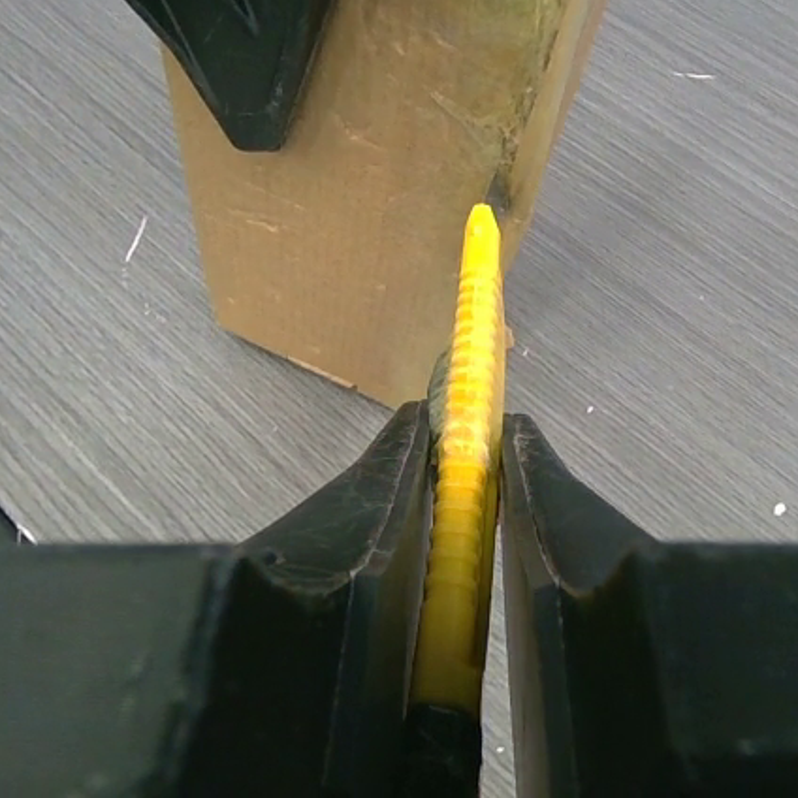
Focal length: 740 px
1. Quick check: width of the thin yellow ribbed stick? Round it. Write numbers in words.
One centimetre.
2. From this vantage point, how far off is the thin yellow ribbed stick? Round it. Write numbers in words.
Ten centimetres.
